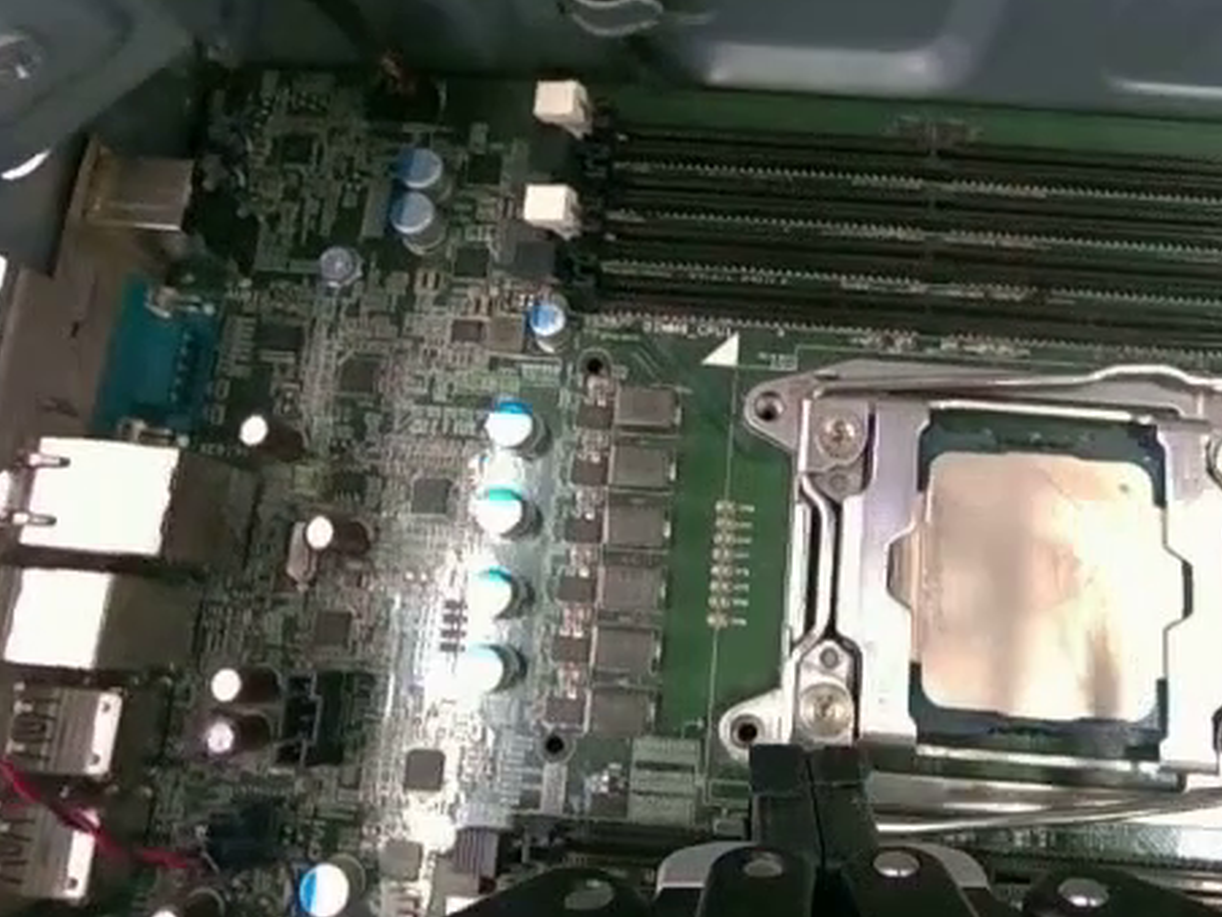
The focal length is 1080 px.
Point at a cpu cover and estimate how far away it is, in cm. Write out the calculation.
Location: (839, 563)
Endpoints: (1030, 377), (1030, 818)
Span in pixels = 818 - 377 = 441 px
Real span ≈ 7.4 cm
Depth = focal length · real span / span in pixels = 1080 · 7.4 / 441 = 18.1 cm
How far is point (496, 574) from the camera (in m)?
0.178
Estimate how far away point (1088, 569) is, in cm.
17.8
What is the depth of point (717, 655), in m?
0.183
